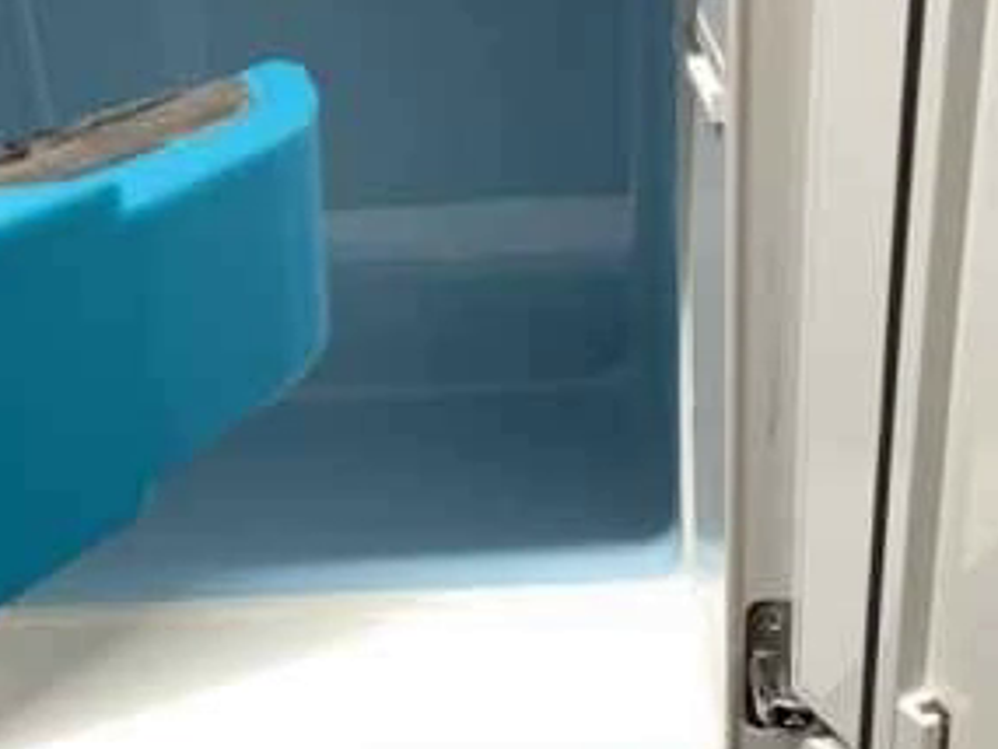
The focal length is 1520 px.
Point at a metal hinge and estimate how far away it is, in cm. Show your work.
Position in the image: (772, 705)
Opposite edges: (756, 603), (783, 729)
Size in the image = sqrt((783 - 756)^2 + (729 - 603)^2) = 129 px
Physical size ≈ 2.8 cm
Distance from the camera = focal length * physical size / size in the image = 1520 * 2.8 / 129 = 33.0 cm
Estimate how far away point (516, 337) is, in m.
0.54
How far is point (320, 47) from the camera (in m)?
0.51
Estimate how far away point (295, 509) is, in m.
0.47
